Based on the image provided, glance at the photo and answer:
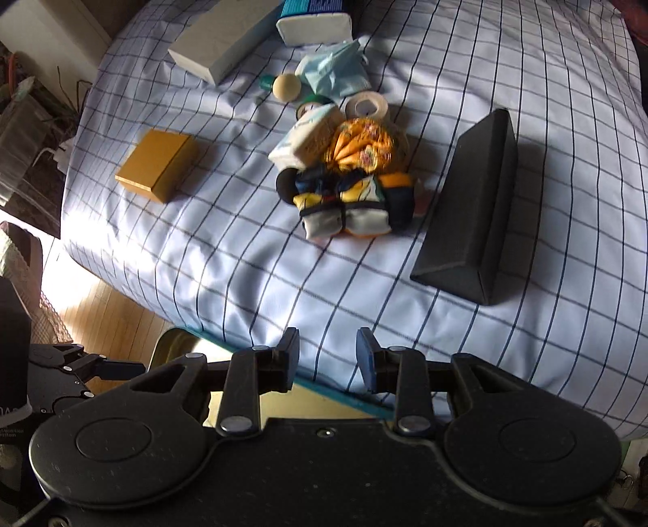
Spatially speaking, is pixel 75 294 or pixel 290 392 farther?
pixel 75 294

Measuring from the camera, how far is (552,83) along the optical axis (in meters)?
0.248

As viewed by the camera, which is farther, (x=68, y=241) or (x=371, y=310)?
(x=68, y=241)

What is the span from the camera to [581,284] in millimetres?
191

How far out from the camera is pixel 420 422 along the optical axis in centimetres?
5.6

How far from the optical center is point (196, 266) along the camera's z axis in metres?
0.287

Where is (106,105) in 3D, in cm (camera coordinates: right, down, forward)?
(-41.3, -29.8, 39.9)

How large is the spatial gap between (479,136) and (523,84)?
0.156m

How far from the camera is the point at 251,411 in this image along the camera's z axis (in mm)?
61

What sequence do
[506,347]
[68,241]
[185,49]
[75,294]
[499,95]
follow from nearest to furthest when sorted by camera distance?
[506,347], [499,95], [185,49], [68,241], [75,294]

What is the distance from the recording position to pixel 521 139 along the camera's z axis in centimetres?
25.0

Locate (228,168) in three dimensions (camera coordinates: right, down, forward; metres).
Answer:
(-0.112, -0.110, 0.323)

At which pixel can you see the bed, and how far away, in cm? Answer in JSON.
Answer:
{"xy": [526, 202], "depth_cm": 23.2}

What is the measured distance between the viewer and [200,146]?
13.73 inches

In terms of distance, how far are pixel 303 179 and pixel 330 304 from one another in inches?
4.23

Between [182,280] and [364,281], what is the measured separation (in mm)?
188

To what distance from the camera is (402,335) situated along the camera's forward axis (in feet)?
0.732

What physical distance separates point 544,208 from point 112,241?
50.5cm
